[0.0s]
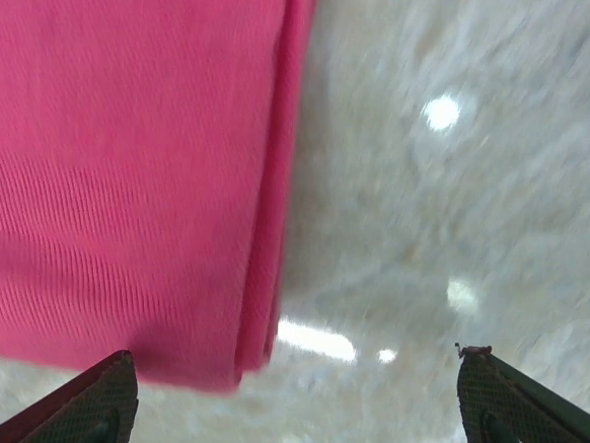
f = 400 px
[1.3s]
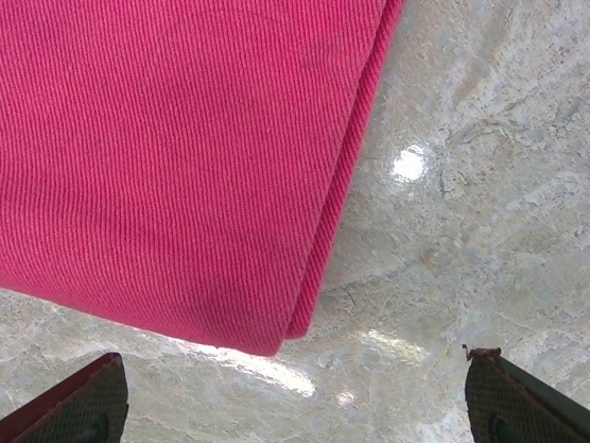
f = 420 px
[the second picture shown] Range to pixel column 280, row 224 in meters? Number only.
0.120
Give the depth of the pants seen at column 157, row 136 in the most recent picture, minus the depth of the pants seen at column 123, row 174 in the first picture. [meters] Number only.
0.023
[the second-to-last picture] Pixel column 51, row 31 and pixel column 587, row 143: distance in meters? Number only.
0.139
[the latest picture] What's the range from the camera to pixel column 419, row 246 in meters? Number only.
0.143
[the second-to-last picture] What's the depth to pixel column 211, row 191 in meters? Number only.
0.097
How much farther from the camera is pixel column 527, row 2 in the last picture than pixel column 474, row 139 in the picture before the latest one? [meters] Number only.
0.028
